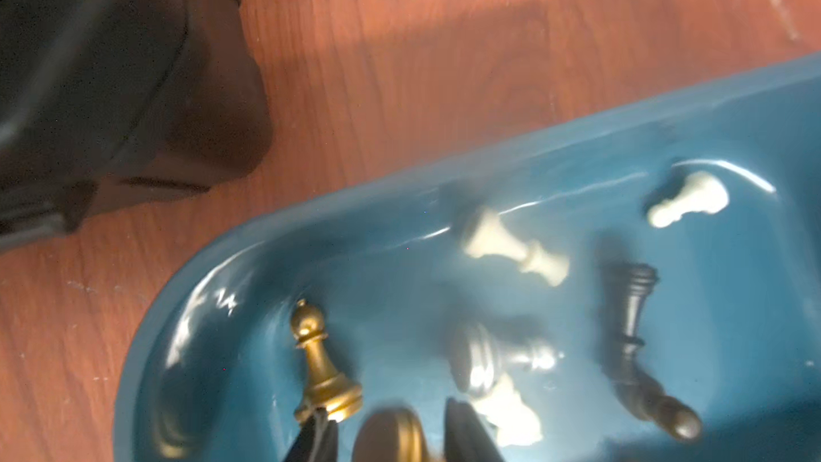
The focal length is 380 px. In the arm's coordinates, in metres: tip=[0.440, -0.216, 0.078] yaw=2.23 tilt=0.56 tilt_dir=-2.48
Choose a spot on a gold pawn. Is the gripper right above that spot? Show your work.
Gold pawn: at (322, 363)
Going straight down, the gripper lands at: (396, 340)
Offset right in the picture ≈ -0.027 m
Offset up in the picture ≈ -0.004 m
Picture right, in the arm's axes = (cos(yaw), sin(yaw)) = (cos(2.23), sin(2.23)) = (-0.612, 0.790)
Picture up, in the arm's axes = (-sin(yaw), cos(yaw)) = (-0.790, -0.612)
Move = offset right × picture right + offset up × picture up = -0.027 × (-0.612, 0.790) + (-0.004) × (-0.790, -0.612) = (0.020, -0.019) m
Target = tip + move = (0.440, -0.216) + (0.020, -0.019) = (0.460, -0.235) m
Distance to move = √(0.020² + (-0.019)²) = 0.028 m
Lined up (within 0.02 m)? 0.028 ≥ 0.02, so no
